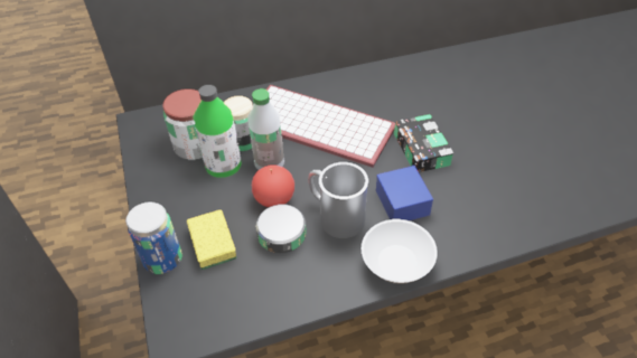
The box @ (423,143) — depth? 109.5 cm
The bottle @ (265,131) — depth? 102.1 cm
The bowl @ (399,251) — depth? 96.6 cm
